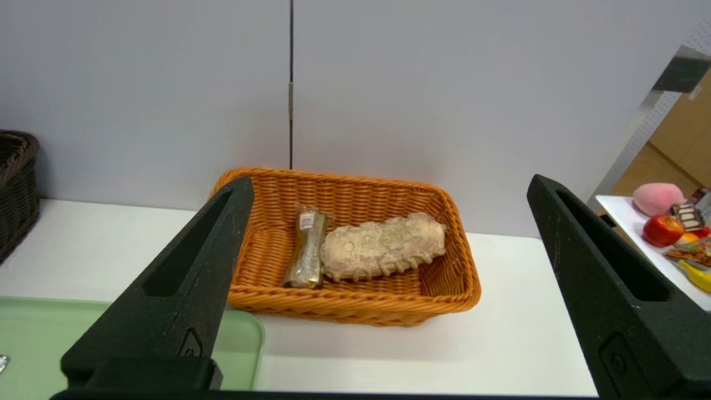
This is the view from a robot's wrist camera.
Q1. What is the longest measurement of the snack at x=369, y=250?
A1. ~142 mm.

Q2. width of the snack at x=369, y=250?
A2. ~64 mm.

